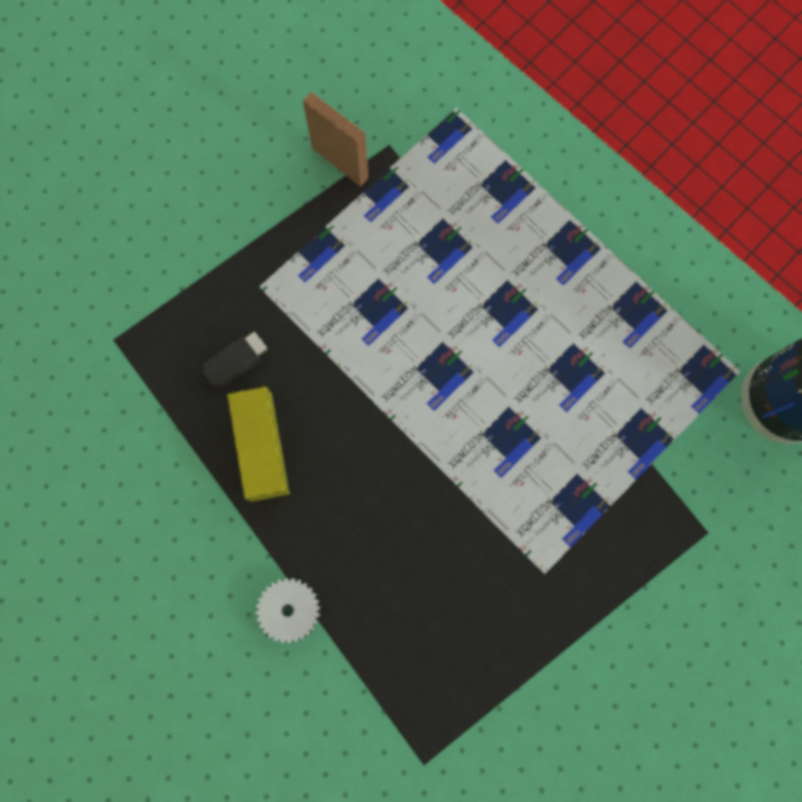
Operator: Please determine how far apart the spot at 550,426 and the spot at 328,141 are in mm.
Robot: 264
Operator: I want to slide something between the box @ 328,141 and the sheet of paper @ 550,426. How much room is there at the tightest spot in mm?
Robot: 5
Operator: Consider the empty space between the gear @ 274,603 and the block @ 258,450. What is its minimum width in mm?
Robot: 58
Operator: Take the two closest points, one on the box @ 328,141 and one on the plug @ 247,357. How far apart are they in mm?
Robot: 141
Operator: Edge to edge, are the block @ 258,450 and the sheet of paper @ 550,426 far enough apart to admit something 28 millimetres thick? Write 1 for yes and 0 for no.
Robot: 1
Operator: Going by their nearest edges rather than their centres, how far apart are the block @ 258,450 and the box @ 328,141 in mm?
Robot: 175
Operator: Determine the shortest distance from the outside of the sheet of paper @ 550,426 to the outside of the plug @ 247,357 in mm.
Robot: 28
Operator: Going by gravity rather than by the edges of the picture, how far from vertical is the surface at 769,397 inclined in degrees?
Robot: 0
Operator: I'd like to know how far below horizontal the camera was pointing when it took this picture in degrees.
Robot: 79
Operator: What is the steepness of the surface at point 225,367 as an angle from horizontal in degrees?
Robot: 1
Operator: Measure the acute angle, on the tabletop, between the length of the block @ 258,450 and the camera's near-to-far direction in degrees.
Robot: 13
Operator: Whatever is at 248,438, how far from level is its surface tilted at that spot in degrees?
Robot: 0
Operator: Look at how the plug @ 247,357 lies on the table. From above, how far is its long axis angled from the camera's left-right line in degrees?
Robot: 38
